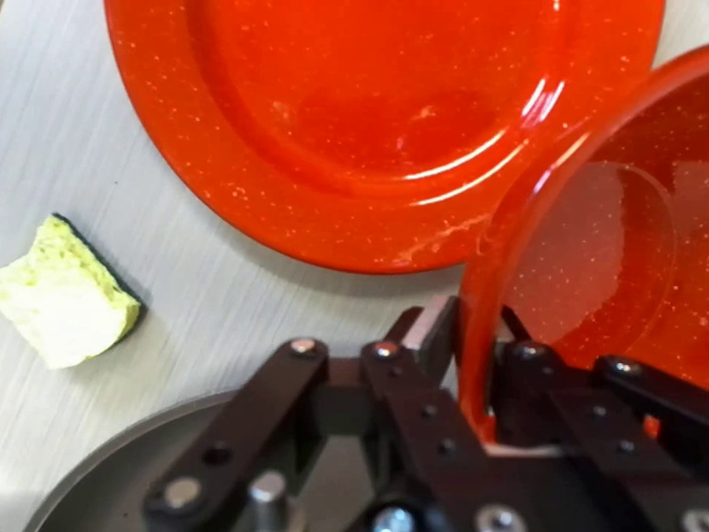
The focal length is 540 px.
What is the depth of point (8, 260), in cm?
28.7
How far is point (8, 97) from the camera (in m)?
0.269
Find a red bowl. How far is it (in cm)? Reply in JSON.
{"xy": [650, 257], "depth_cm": 22.0}
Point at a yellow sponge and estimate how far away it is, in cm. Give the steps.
Position in the image: (56, 292)
Endpoints: (25, 256), (106, 348)
Apparent size = √((106 − 25)² + (348 − 256)²) = 123 px
Real size ≈ 6.1 cm
Depth = focal length × real size ÷ apparent size = 540 × 6.1 ÷ 123 = 26.8 cm
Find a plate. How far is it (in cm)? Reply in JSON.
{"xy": [348, 119], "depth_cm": 27.6}
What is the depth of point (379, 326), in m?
0.306
